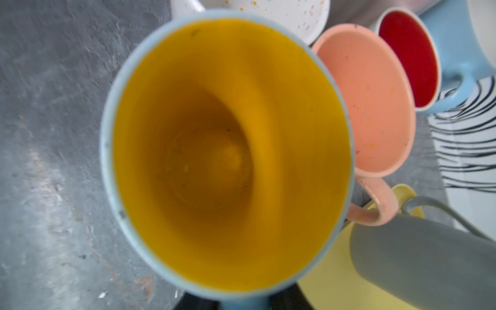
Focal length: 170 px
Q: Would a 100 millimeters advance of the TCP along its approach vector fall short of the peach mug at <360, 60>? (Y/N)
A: N
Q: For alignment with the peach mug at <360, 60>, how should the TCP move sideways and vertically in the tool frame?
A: right by 86 millimeters / up by 88 millimeters
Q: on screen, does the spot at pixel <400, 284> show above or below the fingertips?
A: below
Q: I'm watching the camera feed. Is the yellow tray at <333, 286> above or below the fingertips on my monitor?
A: below
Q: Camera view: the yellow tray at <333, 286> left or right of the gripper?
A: right
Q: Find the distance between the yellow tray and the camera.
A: 192 millimeters
